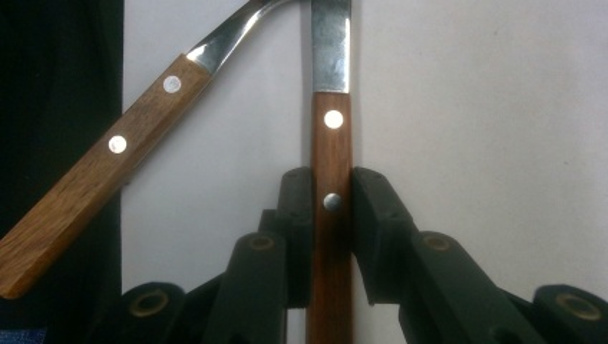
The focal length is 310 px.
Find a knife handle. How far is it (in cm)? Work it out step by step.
Position in the image: (48, 230)
Opposite edges: (78, 161), (113, 193)
Size in the image = √((113 − 78)² + (193 − 161)²) = 47 px
Actual size ≈ 1.5 cm
Depth = focal length × actual size / size in the image = 310 × 1.5 / 47 = 9.9 cm
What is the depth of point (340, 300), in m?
0.084
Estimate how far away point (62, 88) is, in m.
0.137
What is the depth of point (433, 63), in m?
0.119
